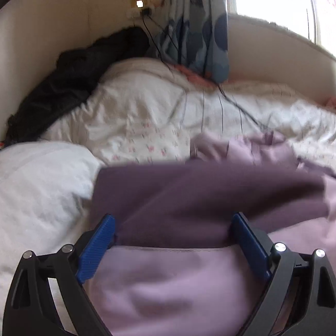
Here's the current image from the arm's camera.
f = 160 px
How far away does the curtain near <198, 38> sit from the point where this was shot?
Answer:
50.8 cm
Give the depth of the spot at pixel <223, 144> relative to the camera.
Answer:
22.3 cm
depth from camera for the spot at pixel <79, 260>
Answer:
6.2 cm
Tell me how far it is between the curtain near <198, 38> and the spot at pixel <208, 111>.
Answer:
41.1 cm
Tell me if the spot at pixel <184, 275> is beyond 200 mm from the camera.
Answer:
nope
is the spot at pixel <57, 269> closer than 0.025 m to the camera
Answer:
nope
